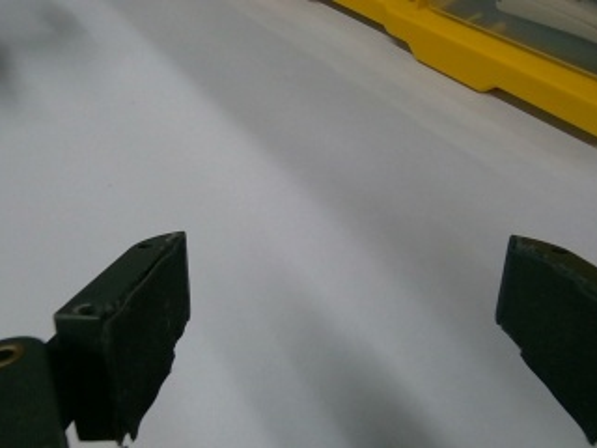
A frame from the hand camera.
Q: how far away is the spot at 202,290 from the camera in this shot
No need to be exact. Spell it out.
A: one hundred seventy-nine millimetres
Q: From where this photo was taken, how far away is the spot at 112,385? No need to be exact. Spell it out.
A: sixty-five millimetres
Q: what is distance of the spot at 107,288 to the camera
No need to be exact. Spell it out.
A: seventy-one millimetres
Q: So how far away from us is the spot at 62,245 in this picture? No need to be exact. Spell it out.
A: two hundred nine millimetres
Q: The spot at 144,387 or the spot at 521,383, farther from camera?
A: the spot at 521,383
Q: What is the distance between the camera and the spot at 458,64? No need to be exact. Spell it out.
A: two hundred twenty-four millimetres
Q: What is the distance between the spot at 144,387 and the spot at 112,385, measured point to point? No need to be exact. Spell it out.
A: ten millimetres
